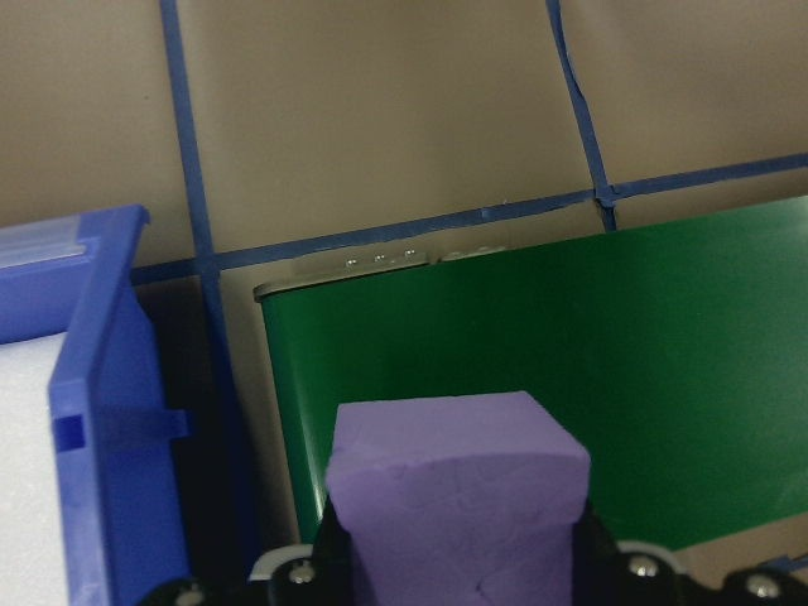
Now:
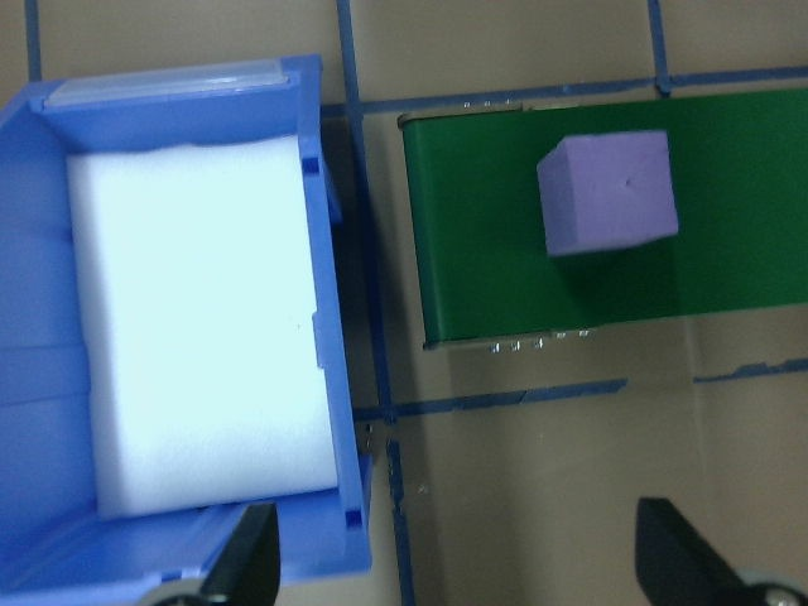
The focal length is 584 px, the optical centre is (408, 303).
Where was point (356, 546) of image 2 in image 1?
out of view
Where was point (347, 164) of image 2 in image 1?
[202, 340]
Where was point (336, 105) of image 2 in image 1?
[183, 261]
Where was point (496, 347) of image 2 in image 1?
hidden
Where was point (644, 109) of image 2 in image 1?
[592, 248]
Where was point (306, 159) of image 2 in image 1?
[63, 420]
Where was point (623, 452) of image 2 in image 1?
out of view
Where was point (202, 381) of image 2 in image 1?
out of view
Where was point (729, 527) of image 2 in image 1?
out of view
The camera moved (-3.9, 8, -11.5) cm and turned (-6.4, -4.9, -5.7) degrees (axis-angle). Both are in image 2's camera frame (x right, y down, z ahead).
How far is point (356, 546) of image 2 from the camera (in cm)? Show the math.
Match in image 1: out of view, so can't triangulate
Estimated depth ≈ 29.9 cm
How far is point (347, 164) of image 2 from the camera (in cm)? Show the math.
Match in image 1: (202, 340)
Lens distortion: small
With the camera's turn undone = (202, 340) rotated by (6.4, 4.9, 5.7) degrees = (257, 257)
Disparity in y = 257 - 164 = 93 px
Pixels from centre = 257 - 303 = -46 px
Depth = (focal length * move down - pixels from centre * move ahead) / disparity = (584 * 8 - (-46) * (-11.5)) / 93 = (4672 - 529) / 93 = 4143 / 93 = 44.5 cm
